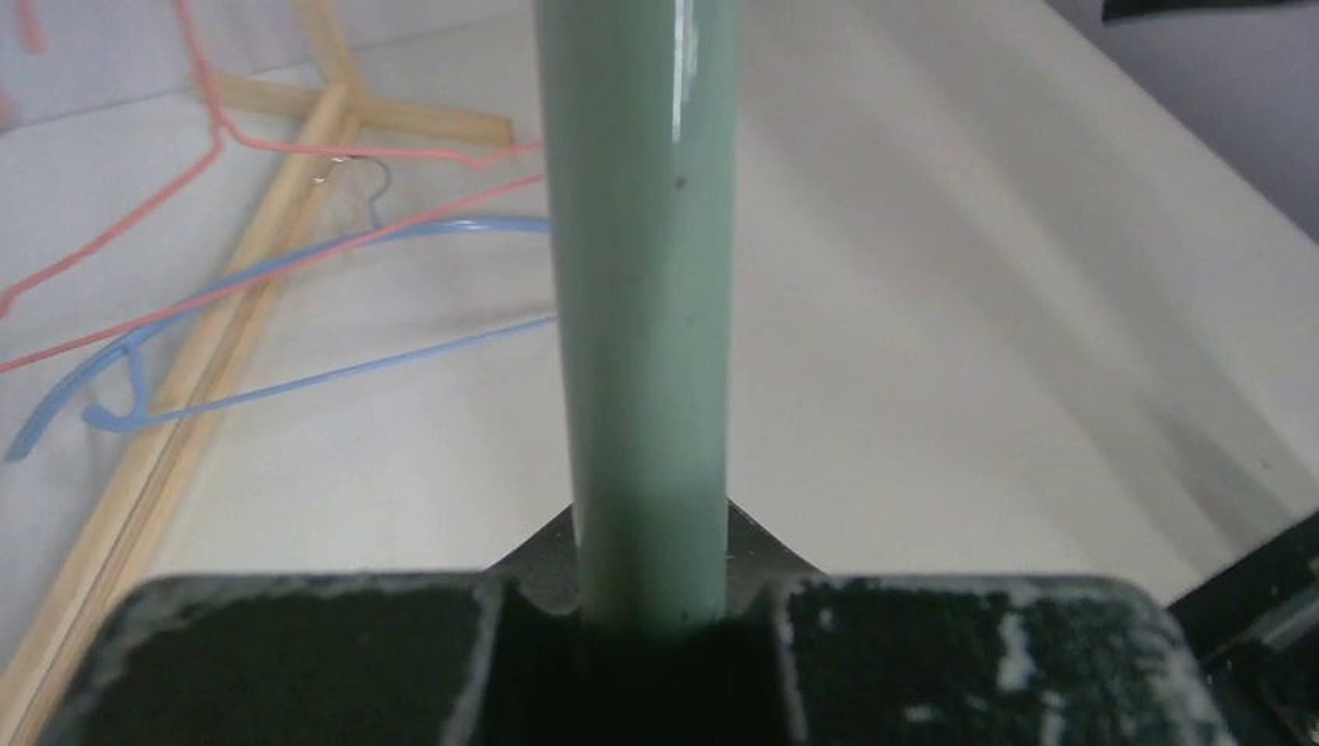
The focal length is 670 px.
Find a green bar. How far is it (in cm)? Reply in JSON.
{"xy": [638, 55], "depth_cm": 4.9}
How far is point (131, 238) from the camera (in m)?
0.50
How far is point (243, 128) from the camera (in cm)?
55.5
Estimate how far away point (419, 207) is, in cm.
53.2
